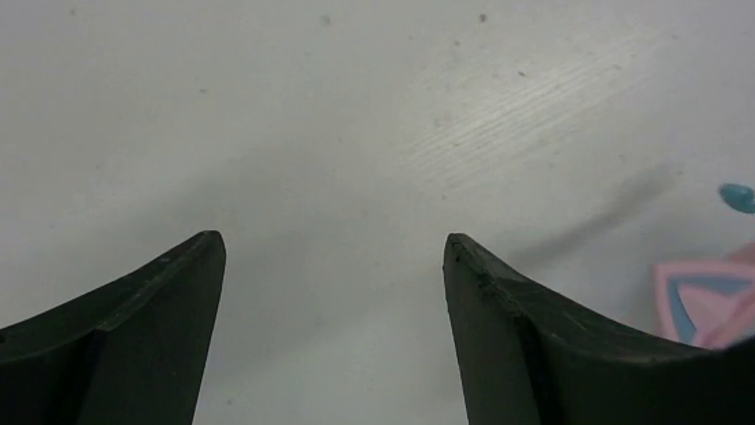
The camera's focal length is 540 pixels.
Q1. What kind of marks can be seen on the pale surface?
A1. It is dotted with small dark specks.

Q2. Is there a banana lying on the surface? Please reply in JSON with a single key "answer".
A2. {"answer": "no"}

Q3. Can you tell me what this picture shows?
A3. Two black gripper fingers reach over a pale, speckled surface, with a pink and blue item partly in view at the right edge.

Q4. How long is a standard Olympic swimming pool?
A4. 50 metres

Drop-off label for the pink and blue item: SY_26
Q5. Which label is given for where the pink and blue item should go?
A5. The label given is SY_26.

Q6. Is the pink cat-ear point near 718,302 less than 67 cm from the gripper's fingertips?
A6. yes

